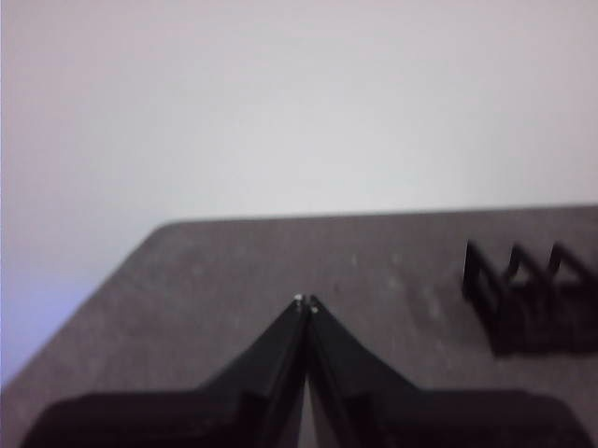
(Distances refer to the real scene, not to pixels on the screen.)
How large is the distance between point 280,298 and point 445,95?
44.7 cm

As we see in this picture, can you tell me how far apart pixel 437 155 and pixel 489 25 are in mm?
217

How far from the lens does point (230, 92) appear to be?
71.4cm

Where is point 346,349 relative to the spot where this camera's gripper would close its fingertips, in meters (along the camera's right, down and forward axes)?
(0.009, 0.001, -0.038)

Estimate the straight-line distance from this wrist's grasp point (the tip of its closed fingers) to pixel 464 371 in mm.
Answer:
335

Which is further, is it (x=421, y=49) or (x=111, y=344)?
(x=421, y=49)

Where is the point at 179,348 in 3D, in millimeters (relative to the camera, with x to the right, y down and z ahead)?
(-138, 136, 465)

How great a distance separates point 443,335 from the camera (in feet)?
1.51

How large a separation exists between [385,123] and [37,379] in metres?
0.61

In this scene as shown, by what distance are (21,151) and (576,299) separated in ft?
2.87

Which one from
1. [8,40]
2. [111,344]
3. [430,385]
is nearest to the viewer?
[430,385]

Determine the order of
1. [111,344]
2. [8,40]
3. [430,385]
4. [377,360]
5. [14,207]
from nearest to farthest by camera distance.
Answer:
1. [377,360]
2. [430,385]
3. [111,344]
4. [8,40]
5. [14,207]

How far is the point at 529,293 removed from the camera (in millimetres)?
494

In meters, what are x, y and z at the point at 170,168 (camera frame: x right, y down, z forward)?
(-0.243, -0.101, 0.761)

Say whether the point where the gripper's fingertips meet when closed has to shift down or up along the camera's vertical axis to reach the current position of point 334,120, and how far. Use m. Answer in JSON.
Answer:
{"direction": "up", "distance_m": 0.206}

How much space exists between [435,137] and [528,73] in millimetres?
175

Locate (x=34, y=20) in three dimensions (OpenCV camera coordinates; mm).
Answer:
(-430, -324, 669)

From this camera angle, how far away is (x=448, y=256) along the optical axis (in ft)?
2.04

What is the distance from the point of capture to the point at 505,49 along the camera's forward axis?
2.261ft

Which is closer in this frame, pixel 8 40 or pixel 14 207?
pixel 8 40

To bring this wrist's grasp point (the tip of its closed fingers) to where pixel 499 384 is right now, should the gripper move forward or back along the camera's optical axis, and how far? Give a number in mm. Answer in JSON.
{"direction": "forward", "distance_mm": 259}

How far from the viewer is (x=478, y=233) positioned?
686mm

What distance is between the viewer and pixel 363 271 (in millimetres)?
595

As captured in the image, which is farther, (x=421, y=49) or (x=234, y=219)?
(x=234, y=219)

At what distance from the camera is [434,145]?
0.75 metres

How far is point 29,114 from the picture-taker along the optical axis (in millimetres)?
722

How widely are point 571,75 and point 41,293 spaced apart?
104.3 centimetres
